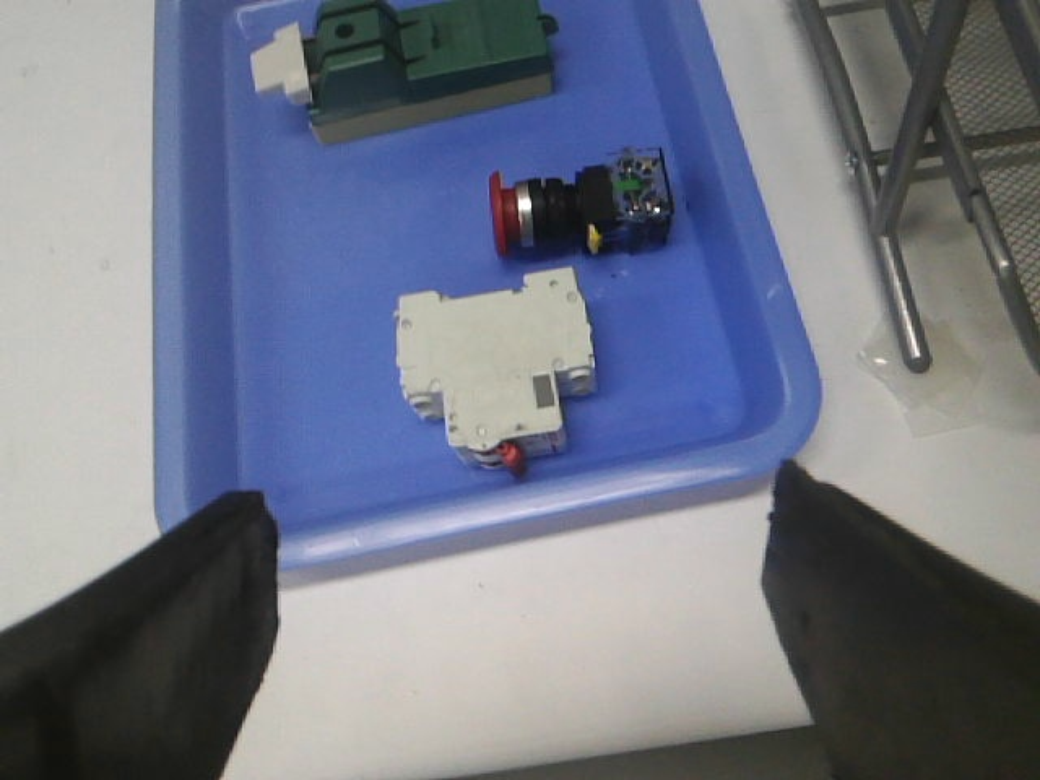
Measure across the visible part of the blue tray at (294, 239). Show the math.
Physical size ≈ 26.8 cm
Edges: (155, 283), (787, 283)
Size in the image = 787 − 155 = 632 px
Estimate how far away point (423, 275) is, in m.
0.368
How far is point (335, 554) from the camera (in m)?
0.299
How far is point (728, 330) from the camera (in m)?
0.337
